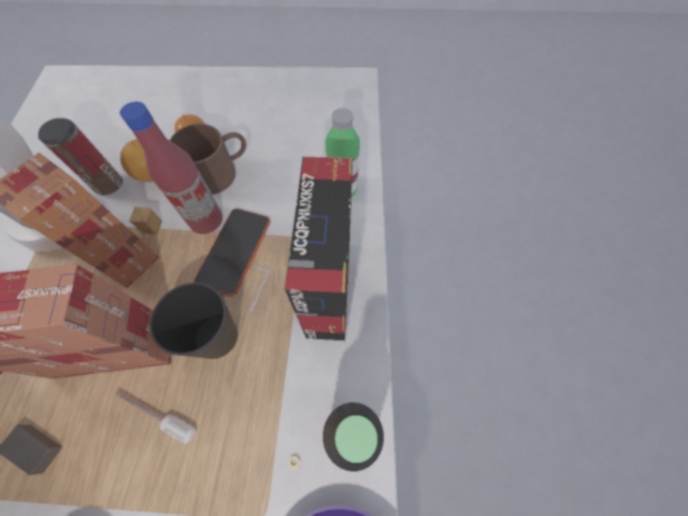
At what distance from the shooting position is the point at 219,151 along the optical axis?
1.867 feet

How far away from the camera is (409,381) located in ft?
4.274

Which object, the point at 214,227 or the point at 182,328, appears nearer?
the point at 182,328

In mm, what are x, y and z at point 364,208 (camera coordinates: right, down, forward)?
(37, -89, 615)

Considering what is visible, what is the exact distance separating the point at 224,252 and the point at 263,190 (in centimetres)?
13.9

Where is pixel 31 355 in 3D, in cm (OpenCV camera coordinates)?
(-33.7, 10.5, 37.4)

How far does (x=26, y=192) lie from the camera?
379 mm

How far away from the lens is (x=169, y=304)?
445 millimetres

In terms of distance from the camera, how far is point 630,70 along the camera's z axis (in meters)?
2.071

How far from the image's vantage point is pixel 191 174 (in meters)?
0.484

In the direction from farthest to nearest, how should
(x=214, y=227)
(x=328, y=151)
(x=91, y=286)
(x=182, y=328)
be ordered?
(x=214, y=227)
(x=328, y=151)
(x=182, y=328)
(x=91, y=286)

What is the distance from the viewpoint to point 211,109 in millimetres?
723

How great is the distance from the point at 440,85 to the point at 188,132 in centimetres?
181.8

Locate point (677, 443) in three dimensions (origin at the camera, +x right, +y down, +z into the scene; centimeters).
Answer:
(116.5, 64.7, 121.2)

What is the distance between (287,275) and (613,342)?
1551mm

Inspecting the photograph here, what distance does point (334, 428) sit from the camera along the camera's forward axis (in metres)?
0.308

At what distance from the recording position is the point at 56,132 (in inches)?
20.19

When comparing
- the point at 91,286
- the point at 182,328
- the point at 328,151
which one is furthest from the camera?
the point at 328,151

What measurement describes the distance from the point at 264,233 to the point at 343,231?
268 millimetres

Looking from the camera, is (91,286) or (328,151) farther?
(328,151)

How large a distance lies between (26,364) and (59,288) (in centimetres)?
17.1

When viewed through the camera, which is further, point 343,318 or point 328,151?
point 328,151

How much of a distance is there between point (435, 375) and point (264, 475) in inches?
39.20
